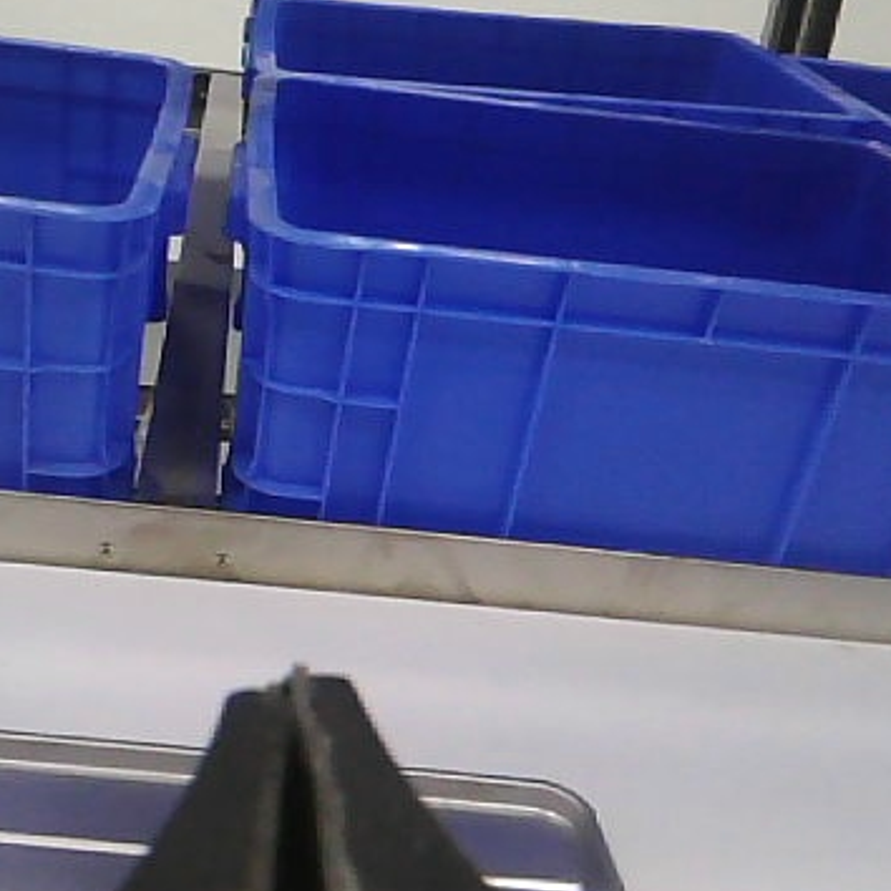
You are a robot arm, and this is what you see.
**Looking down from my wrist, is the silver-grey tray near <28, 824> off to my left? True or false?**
True.

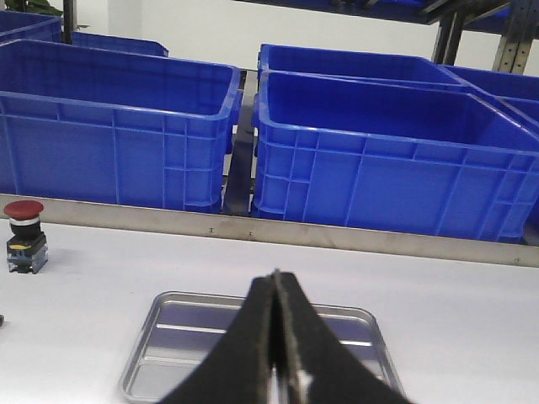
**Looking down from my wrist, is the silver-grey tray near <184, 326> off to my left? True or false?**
True.

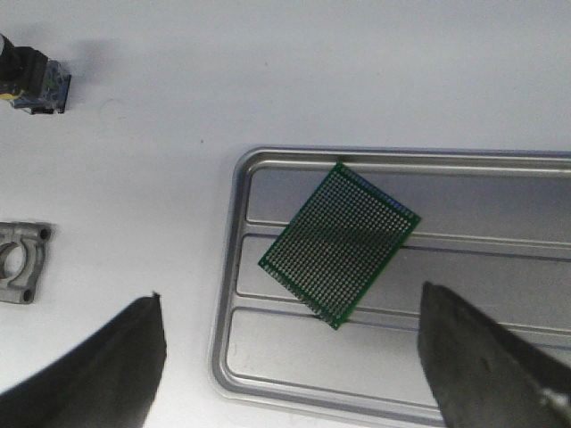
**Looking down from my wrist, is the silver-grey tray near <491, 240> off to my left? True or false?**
False.

